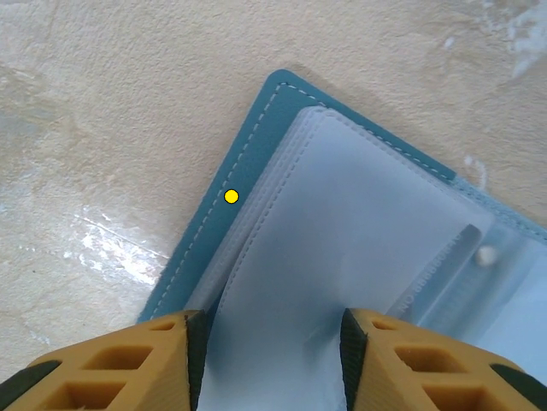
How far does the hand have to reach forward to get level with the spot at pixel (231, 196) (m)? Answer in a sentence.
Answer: The forward offset of the spot at pixel (231, 196) from the gripper's fingertips along the gripper's pointing direction is 0.019 meters.
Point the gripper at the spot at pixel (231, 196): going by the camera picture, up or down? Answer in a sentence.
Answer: Judging by the wrist camera, the tool tip reaches alignment with the spot at pixel (231, 196) by moving up.
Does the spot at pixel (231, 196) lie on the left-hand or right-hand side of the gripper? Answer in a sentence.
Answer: The lateral correction needed for the spot at pixel (231, 196) is to the left.
